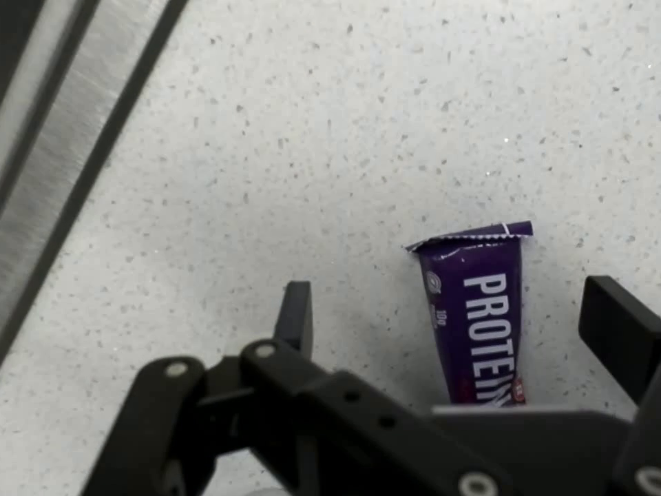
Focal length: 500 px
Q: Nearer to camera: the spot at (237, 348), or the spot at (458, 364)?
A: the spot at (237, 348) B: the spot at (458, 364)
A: B: the spot at (458, 364)
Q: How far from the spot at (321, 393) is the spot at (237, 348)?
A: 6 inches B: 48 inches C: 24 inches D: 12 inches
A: A: 6 inches
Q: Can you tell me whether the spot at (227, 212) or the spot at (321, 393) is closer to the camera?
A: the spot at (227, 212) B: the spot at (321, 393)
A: B: the spot at (321, 393)
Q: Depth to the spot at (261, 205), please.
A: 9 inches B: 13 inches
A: A: 9 inches
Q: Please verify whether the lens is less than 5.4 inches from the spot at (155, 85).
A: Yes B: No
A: B: No
